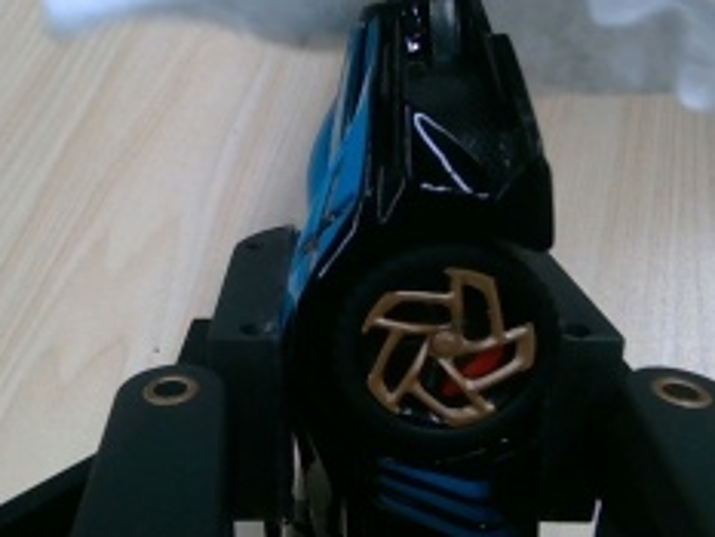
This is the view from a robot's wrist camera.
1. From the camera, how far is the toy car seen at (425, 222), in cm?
7.5 centimeters.
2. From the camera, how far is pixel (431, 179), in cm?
7.4 centimeters.
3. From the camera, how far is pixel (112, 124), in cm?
23.4 centimeters.
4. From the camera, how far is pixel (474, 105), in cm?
7.9 centimeters.
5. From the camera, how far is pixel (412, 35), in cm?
8.3 centimeters.
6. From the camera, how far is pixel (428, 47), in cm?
8.2 centimeters.
